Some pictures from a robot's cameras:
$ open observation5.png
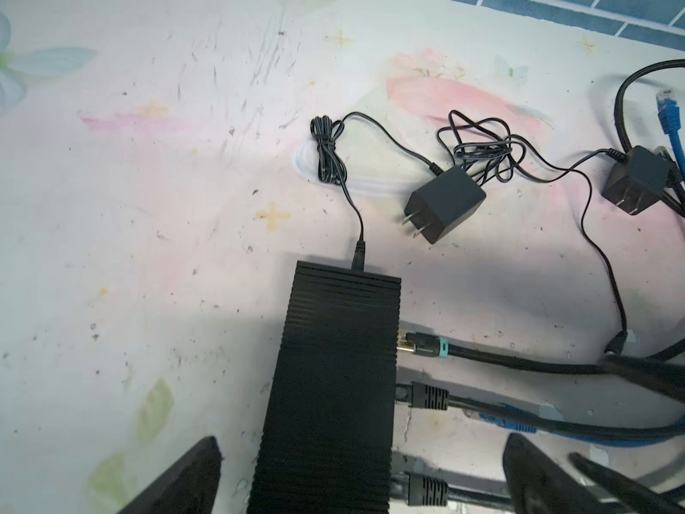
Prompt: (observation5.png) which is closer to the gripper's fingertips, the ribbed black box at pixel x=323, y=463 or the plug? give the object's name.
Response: The ribbed black box

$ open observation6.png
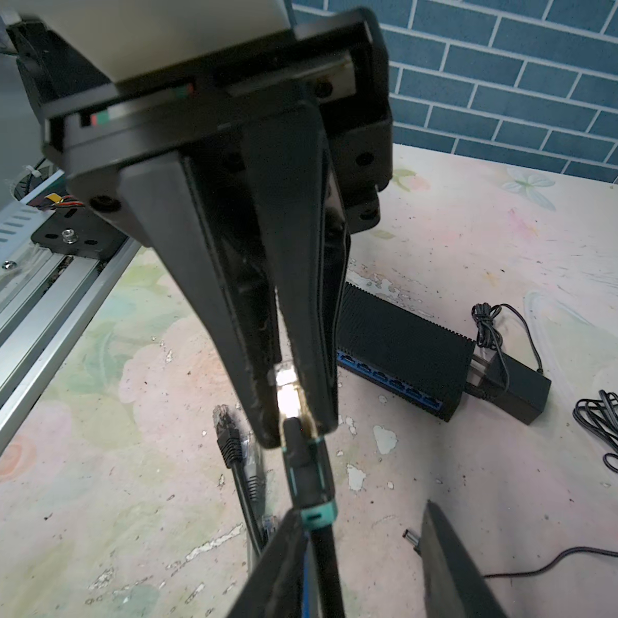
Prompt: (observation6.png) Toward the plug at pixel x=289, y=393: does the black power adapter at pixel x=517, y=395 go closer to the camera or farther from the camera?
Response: Closer

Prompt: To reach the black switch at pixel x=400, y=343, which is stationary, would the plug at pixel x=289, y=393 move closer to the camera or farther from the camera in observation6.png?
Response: Farther

